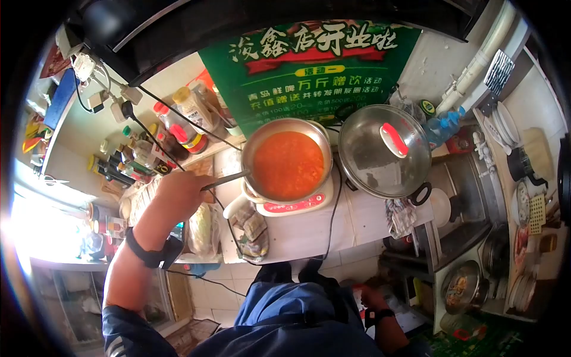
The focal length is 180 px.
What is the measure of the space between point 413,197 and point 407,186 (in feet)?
0.300

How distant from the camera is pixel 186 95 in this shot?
463 mm

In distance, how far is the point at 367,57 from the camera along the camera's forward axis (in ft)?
1.346

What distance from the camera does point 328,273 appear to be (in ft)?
4.160

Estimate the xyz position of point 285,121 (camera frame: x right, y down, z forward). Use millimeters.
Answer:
(-30, -206, 618)

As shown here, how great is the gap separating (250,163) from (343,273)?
3.873ft

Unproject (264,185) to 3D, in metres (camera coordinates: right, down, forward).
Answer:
(-0.095, 0.017, 0.598)

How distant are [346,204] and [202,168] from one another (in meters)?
0.613

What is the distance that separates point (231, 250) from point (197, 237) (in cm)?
14.2

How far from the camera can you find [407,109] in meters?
0.567

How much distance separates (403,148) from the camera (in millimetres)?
444

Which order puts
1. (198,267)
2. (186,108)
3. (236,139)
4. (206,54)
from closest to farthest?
(206,54) < (186,108) < (236,139) < (198,267)

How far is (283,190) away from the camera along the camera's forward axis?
0.590 meters

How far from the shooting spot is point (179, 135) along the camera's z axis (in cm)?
57.9

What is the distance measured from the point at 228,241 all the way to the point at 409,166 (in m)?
0.737

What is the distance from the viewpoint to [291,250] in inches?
24.35

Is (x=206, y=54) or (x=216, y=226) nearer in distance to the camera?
(x=206, y=54)

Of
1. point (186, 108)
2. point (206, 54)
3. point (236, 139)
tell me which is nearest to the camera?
point (206, 54)

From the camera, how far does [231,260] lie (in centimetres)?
62.7

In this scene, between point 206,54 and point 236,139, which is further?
point 236,139

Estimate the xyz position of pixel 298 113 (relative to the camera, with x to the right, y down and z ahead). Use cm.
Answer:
(1.6, -24.6, 63.9)

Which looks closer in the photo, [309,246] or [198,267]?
[309,246]

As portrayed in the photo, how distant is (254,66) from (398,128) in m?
0.543
